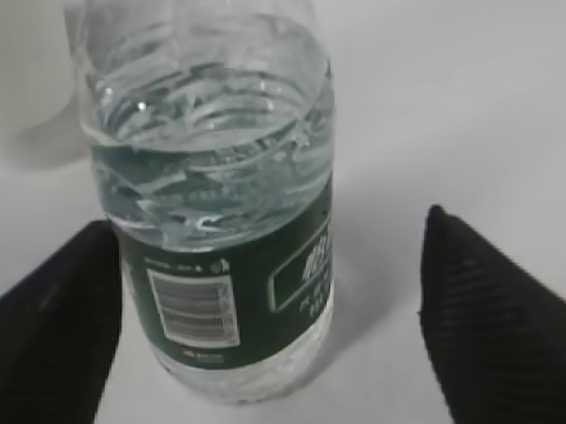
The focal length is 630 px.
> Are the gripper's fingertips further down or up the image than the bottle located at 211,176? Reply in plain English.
In the image, the gripper's fingertips appear further down.
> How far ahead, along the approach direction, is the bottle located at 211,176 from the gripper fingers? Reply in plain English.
For the fingertips to be even with the bottle located at 211,176, the arm must advance 2.4 cm.
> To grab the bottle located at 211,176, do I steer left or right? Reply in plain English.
From the hand's current position, the bottle located at 211,176 is to the left.
